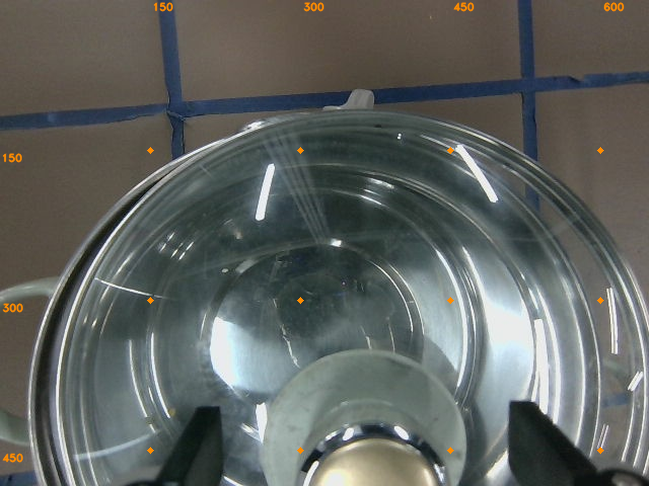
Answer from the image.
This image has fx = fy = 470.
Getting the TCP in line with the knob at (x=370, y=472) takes 0.0 cm right and 0.2 cm down.
